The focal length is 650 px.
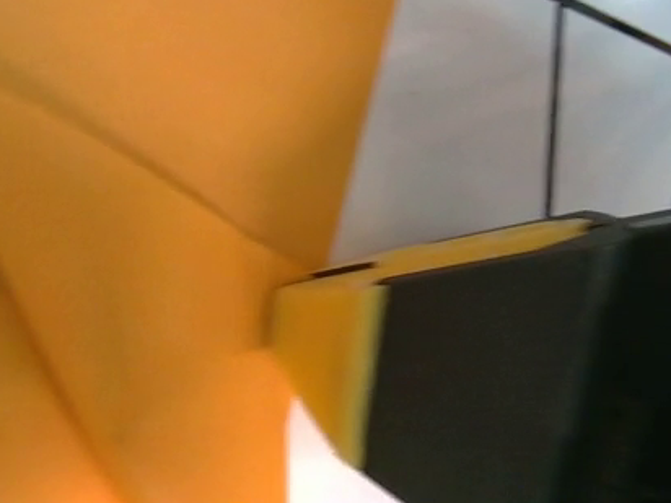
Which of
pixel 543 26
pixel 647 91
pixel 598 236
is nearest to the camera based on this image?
pixel 598 236

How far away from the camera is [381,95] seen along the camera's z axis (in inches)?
6.58

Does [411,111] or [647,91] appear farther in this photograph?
[647,91]

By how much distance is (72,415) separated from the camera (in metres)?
0.118

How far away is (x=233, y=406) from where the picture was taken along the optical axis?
0.138 m

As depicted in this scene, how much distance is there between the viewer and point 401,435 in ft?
0.358

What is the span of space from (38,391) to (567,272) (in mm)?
94

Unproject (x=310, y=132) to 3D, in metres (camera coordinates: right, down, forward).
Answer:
(-0.006, -0.028, 0.154)

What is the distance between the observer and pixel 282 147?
0.149 meters

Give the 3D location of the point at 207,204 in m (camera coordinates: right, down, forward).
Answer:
(-0.028, -0.010, 0.137)

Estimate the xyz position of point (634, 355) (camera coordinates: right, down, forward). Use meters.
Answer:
(0.045, 0.016, 0.102)

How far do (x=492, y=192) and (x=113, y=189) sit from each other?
0.354 ft

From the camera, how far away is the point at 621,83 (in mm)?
225

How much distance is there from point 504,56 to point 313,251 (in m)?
0.086

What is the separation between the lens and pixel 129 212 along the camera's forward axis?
12.8cm

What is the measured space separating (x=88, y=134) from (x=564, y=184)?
0.143 meters

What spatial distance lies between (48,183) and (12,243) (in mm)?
13

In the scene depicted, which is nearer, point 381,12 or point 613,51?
point 381,12

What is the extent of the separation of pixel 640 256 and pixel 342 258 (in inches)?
2.89

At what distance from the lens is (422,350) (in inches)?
4.17

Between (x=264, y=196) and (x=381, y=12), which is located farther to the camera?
(x=381, y=12)

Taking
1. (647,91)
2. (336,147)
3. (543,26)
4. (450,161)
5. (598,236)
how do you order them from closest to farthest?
(598,236), (336,147), (450,161), (543,26), (647,91)

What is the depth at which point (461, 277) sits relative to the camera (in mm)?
102
